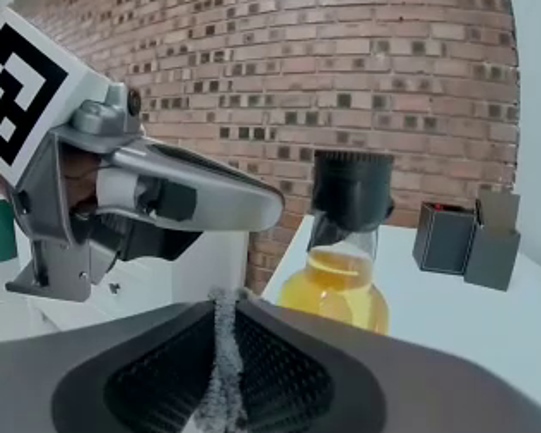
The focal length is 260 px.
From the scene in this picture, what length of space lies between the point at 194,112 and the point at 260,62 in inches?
12.41

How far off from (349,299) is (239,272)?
34.39 inches

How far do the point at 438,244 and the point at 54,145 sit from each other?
0.537m

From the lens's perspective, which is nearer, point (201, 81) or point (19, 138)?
point (19, 138)

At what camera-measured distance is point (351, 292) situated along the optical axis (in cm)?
11.1

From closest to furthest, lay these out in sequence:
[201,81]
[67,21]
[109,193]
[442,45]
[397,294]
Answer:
[109,193] → [397,294] → [442,45] → [201,81] → [67,21]

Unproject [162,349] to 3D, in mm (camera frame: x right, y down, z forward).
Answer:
(-30, 40, 69)

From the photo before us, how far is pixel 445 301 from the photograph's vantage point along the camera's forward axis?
14.32 inches

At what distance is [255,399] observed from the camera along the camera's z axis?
91mm

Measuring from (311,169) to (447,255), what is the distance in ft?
1.609

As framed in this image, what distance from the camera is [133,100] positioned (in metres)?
0.138

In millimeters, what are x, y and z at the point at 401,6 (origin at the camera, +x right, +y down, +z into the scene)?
(430, -621, 611)

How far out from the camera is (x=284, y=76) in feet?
2.556

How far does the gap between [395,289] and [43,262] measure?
17.37 inches

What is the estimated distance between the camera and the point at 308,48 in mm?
732

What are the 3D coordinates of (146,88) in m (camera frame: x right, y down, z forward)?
(-0.532, -0.552, 0.948)

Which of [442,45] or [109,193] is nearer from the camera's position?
[109,193]

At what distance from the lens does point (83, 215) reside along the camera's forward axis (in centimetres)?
11.6

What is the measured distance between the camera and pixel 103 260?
0.135 meters

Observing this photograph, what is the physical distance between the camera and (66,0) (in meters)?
0.988

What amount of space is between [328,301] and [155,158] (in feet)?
0.335

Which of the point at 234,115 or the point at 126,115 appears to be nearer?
the point at 126,115

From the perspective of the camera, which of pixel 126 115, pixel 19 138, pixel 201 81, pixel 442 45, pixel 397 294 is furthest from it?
pixel 201 81
